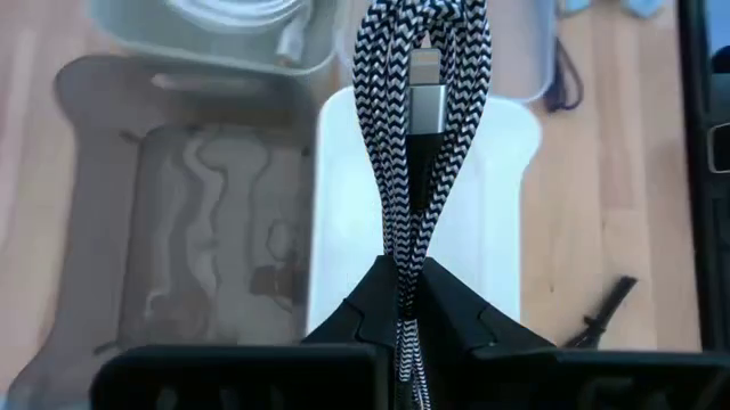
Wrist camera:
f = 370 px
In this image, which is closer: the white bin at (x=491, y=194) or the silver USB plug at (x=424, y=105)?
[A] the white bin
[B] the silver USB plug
B

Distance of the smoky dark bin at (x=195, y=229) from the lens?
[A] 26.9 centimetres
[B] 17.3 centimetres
A

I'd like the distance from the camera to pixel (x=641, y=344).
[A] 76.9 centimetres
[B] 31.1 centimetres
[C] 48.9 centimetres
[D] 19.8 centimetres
B

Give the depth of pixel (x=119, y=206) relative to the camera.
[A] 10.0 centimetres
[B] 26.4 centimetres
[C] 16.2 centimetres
B

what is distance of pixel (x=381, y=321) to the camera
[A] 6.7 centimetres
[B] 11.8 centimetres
A

